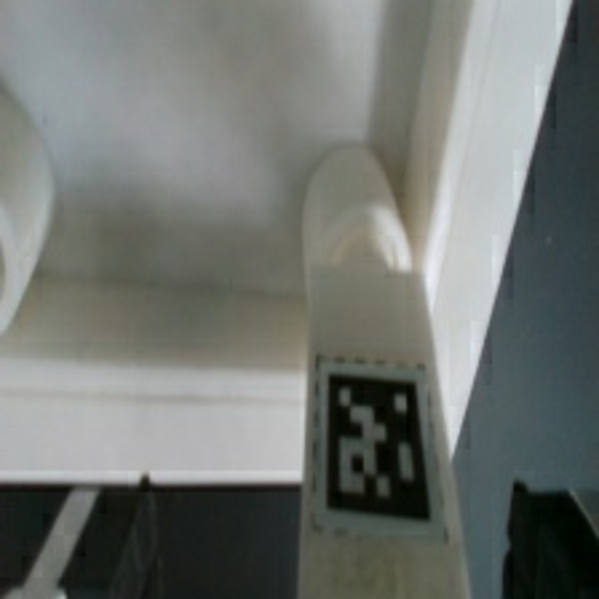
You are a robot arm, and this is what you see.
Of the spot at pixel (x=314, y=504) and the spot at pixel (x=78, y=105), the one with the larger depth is the spot at pixel (x=78, y=105).
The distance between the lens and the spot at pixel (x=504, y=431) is 8.3 in.
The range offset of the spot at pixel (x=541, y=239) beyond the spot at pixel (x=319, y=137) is 1.2 in.
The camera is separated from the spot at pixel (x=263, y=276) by 6.3 in.
